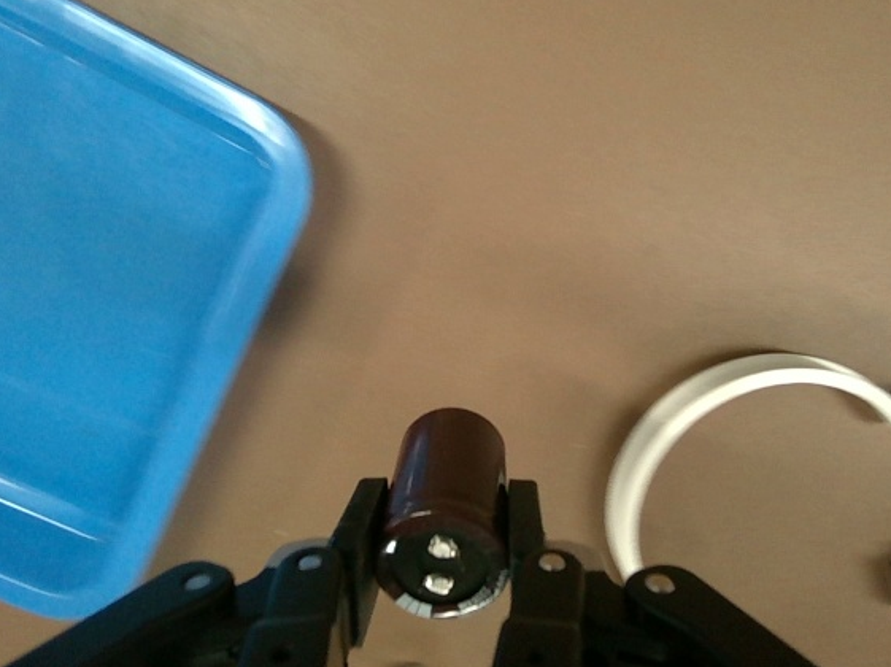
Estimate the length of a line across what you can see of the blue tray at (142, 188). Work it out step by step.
Actual span ≈ 24.0 cm
Opposite edges: (140, 37), (140, 574)
Span in pixels = 574 - 37 = 537 px
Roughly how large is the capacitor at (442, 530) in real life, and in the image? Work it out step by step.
Actual span ≈ 5.4 cm
Opposite edges: (442, 408), (442, 616)
Span in pixels = 616 - 408 = 208 px
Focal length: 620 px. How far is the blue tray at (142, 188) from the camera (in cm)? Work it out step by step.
Distance from the camera = focal length · actual span / span in pixels = 620 · 24.0 / 537 = 27.7 cm
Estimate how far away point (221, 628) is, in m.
0.11
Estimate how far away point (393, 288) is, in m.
0.29
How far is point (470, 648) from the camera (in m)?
0.34
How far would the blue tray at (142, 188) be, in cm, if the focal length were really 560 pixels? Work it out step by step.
Distance from the camera = focal length · actual span / span in pixels = 560 · 24.0 / 537 = 25.0 cm
